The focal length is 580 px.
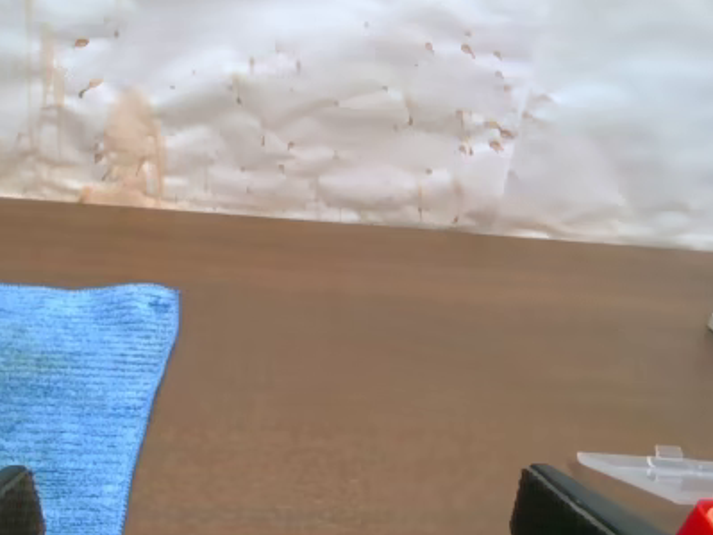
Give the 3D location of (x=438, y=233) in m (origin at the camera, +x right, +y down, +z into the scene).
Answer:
(0.084, -0.035, 0.640)

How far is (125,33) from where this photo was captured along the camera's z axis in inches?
20.51

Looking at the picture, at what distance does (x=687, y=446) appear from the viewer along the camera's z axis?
1.310 feet

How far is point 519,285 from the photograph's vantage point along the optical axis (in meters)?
0.561

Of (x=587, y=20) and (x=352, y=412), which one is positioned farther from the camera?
(x=587, y=20)

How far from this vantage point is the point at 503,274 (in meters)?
0.575

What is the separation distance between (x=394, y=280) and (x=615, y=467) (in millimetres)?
232

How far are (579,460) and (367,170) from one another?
0.351 metres

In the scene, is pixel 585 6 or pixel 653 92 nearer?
pixel 585 6

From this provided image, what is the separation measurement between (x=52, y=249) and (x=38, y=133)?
0.143 m

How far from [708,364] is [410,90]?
34.4 centimetres

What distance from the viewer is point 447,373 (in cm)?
42.2

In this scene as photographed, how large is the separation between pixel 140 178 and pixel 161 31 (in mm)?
144

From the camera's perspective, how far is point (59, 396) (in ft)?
1.061

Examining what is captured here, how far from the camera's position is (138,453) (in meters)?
0.301

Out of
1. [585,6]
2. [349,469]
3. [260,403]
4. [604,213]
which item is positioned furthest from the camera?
[604,213]

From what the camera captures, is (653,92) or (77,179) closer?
(77,179)

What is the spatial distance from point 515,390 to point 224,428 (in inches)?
8.07

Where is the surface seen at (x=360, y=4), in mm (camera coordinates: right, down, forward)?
(1, -241, 547)

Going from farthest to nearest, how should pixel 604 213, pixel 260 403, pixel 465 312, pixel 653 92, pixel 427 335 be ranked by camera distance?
pixel 604 213 > pixel 653 92 > pixel 465 312 > pixel 427 335 > pixel 260 403

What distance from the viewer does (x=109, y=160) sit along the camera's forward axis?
565 mm

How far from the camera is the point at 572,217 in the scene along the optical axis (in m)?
0.673

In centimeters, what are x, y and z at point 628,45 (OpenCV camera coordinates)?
(25.4, -21.1, 60.6)
